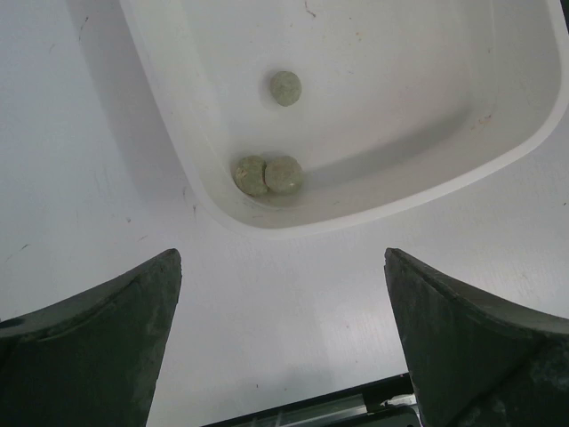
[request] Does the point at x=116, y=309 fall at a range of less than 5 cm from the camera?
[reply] Nope
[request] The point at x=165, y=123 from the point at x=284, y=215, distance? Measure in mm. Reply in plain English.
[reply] distance from the point at x=165, y=123 to the point at x=284, y=215 is roughly 115 mm
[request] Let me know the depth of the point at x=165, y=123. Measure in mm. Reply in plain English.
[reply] The range from the camera to the point at x=165, y=123 is 246 mm.
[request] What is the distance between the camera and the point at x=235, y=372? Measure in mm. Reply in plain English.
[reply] The distance between the lens and the point at x=235, y=372 is 332 mm.
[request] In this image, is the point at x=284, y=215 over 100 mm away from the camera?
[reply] Yep
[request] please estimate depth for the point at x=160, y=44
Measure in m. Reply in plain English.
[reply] The distance between the lens and the point at x=160, y=44 is 0.271 m.
